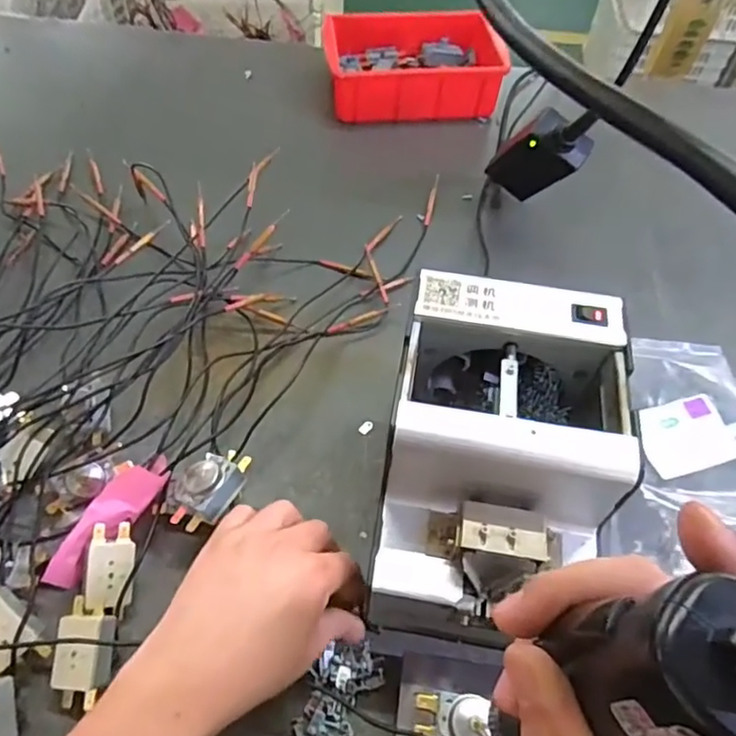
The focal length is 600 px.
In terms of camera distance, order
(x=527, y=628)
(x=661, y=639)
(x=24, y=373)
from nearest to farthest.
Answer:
(x=661, y=639) → (x=527, y=628) → (x=24, y=373)

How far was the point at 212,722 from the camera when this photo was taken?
27.5cm

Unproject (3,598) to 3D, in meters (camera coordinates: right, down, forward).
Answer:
(-0.215, 0.136, 0.354)

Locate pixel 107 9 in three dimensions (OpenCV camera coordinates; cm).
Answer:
(-81.4, -112.2, 184.5)

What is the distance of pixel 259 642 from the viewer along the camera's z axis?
0.293 metres

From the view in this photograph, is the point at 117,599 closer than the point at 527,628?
No

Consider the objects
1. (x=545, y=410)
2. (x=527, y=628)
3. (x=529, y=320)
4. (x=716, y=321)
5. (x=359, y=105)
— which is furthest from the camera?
(x=359, y=105)

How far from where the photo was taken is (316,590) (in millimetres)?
315

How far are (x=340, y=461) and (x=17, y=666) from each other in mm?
239

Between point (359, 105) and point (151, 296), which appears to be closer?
point (151, 296)

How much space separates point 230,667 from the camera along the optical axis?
0.932 ft

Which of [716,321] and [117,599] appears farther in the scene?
[716,321]

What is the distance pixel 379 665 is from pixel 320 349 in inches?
9.61

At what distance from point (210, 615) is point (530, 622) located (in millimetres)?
172

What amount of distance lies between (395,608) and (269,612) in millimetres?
72

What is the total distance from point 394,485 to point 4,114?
686 mm

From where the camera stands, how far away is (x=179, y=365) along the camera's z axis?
476 millimetres

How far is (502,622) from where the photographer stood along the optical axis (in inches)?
7.58

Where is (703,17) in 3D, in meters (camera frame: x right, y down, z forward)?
(0.981, -1.028, 1.742)

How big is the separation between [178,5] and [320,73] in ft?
4.380

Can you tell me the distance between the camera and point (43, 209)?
1.874 feet

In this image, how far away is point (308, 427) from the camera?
1.553 feet

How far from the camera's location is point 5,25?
77.2 cm
